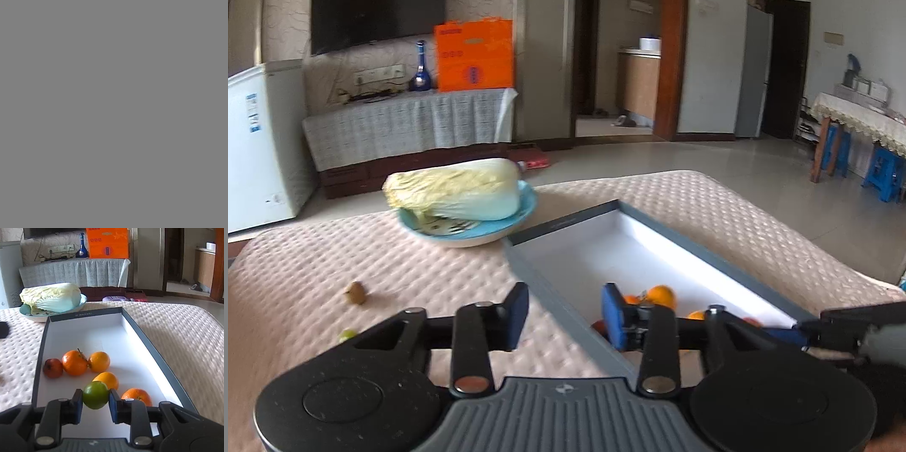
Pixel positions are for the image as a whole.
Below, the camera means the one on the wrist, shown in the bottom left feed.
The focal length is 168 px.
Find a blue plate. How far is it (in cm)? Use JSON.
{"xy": [30, 317], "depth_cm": 39.8}
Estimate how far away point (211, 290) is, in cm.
203.7
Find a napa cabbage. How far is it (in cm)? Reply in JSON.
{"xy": [51, 298], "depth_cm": 42.4}
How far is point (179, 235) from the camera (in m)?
2.336
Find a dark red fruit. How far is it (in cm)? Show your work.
Pixel: (53, 368)
Endpoints: (43, 368), (63, 368)
Apparent span = 63 − 43 = 20 px
Real span ≈ 3.0 cm
Distance from the camera = focal length × real span ÷ apparent span = 168 × 3.0 ÷ 20 = 25.2 cm
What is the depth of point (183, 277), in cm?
280.8
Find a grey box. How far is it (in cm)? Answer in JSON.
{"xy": [44, 339], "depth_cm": 29.5}
